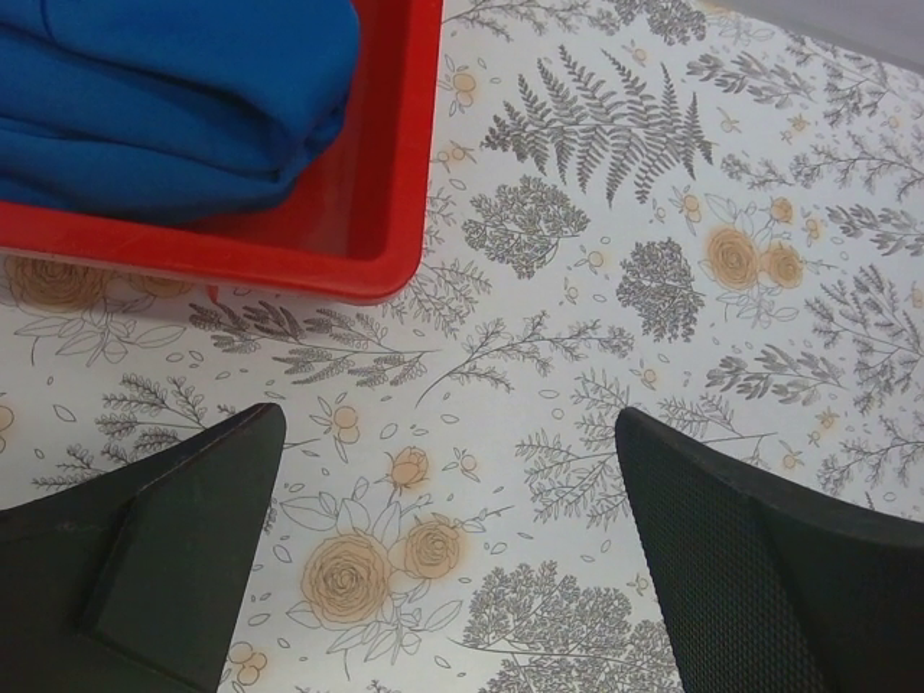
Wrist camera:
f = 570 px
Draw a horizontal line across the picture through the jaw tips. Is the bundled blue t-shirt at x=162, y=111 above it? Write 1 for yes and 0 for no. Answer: 1
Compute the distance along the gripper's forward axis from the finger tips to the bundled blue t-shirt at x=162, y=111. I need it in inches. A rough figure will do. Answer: approximately 4 inches
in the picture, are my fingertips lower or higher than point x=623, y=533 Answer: higher
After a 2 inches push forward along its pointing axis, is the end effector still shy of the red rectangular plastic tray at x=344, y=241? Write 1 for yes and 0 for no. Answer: 1
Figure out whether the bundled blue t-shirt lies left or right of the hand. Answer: left
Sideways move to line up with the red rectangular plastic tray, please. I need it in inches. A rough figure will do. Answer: left by 2 inches
